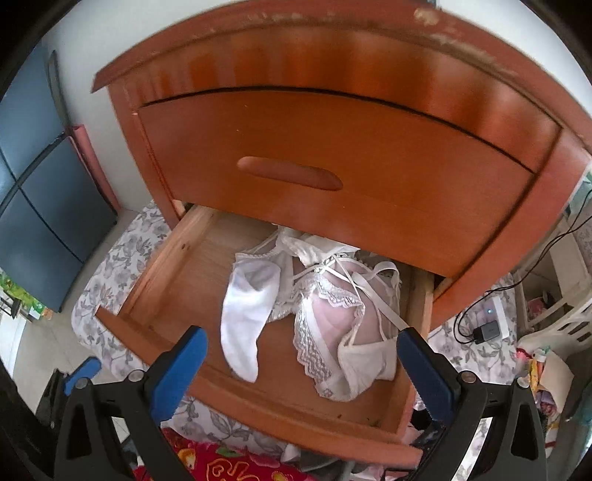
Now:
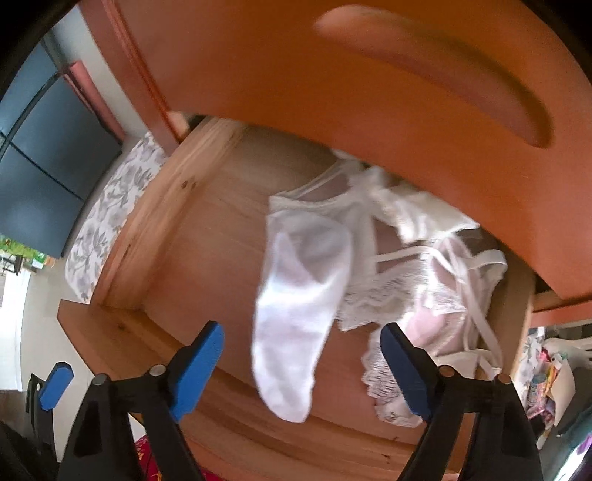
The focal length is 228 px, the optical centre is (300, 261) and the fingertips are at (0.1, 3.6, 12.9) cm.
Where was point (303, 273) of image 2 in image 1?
[249, 287]
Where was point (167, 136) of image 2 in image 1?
[171, 214]
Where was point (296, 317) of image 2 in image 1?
[245, 311]
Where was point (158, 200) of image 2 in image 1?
[167, 255]
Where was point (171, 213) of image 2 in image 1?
[174, 264]
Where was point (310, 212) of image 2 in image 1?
[258, 260]
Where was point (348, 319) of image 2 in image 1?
[277, 313]
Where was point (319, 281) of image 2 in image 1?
[258, 291]
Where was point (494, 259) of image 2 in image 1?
[384, 267]
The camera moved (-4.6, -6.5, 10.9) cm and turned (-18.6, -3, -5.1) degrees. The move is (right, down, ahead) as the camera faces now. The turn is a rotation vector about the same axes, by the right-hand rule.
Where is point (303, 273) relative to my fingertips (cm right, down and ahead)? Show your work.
In image 1: (249, 287)
Lens distortion: small
Corrected for the turn = (249, 287) rotated by (18.6, 3, 5.1) degrees = (262, 208)
Shift in y = 208 - 273 = -65 px
Pixels from centre = 208 - 261 = -53 px
Depth = (focal length * move down - pixels from centre * move ahead) / shift = (228 * (-6.5) - (-53) * 10.9) / (-65) = (-1482 - (-577.7)) / (-65) = -904.3 / (-65) = 13.9 cm
Right of the camera = (x - centre x) * depth / focal length = (303 - 300) * 13.9 / 228 = 0.2 cm
Down from the camera = (y - centre y) * depth / focal length = (273 - 261) * 13.9 / 228 = 0.7 cm
From the fingertips = (right, down, depth) - fingertips = (0.2, 0.7, 13.9) - (0.1, 3.6, 12.9) = (0.1, -2.9, 1.0) cm
Between the fingers? no
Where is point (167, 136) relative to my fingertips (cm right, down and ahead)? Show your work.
In image 1: (171, 214)
Lens distortion: too large to triangulate
Depth: about 16.8 cm
Right of the camera: about -12.8 cm
Down from the camera: about -12.0 cm
From the fingertips = (right, down, depth) - fingertips = (-12.8, -12.0, 16.8) - (0.1, 3.6, 12.9) = (-12.9, -15.6, 3.9) cm
Between the fingers? no
